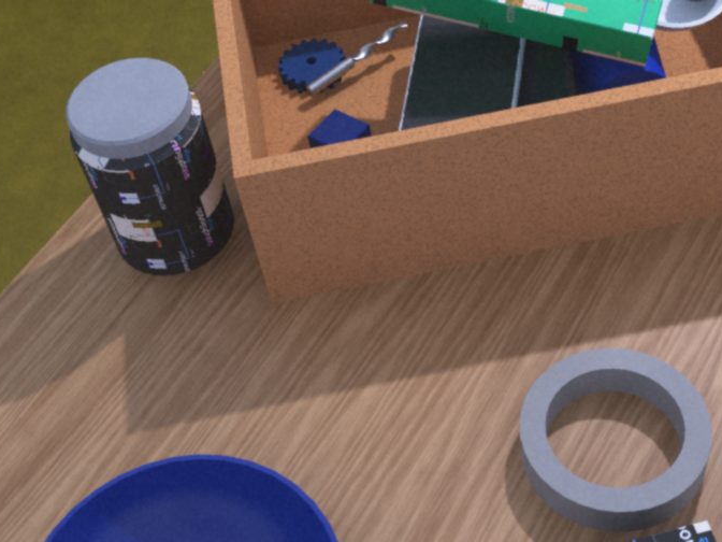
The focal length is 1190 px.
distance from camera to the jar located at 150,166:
70.9 cm.
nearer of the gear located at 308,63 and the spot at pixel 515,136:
The spot at pixel 515,136.
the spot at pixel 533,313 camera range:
74.0 cm.
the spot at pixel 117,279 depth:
79.9 cm.
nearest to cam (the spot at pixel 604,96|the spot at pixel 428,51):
The spot at pixel 604,96.
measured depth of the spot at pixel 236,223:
81.7 cm.
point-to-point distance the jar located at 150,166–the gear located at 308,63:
22.7 cm.
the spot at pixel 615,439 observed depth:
67.9 cm.
